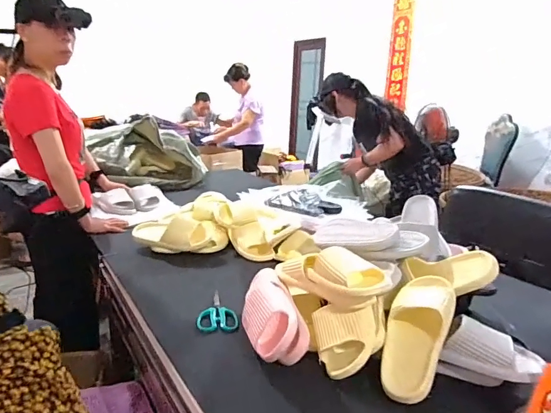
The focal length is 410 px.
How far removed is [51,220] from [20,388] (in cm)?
99.1

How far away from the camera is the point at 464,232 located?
1651 mm

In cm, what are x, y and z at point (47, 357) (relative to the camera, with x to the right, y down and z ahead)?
(-27.4, 18.2, 47.1)

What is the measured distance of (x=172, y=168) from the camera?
2.146m

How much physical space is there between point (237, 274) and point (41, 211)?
27.81 inches

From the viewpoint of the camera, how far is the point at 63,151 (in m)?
1.204

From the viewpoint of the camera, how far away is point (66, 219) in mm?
1335

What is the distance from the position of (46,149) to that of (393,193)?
1692mm

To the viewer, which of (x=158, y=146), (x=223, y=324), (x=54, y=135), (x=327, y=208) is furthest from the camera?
(x=158, y=146)

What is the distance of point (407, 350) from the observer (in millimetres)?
693

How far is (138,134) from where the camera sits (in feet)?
6.686

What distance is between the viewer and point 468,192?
1617 millimetres

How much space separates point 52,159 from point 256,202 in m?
0.739

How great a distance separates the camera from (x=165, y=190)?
1852 mm

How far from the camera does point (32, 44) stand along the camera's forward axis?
1211 millimetres

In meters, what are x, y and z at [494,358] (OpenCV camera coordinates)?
(0.360, 0.250, 0.688)

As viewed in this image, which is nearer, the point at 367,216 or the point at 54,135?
the point at 54,135

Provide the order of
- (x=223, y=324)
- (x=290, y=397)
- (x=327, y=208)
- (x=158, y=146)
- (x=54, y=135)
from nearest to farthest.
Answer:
1. (x=290, y=397)
2. (x=223, y=324)
3. (x=54, y=135)
4. (x=327, y=208)
5. (x=158, y=146)

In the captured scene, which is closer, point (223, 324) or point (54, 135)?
point (223, 324)

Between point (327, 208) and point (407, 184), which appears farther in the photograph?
point (407, 184)

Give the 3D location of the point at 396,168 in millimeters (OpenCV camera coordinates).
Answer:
(634, -197, 2172)

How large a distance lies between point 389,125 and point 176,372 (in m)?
1.643

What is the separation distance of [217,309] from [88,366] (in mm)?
696
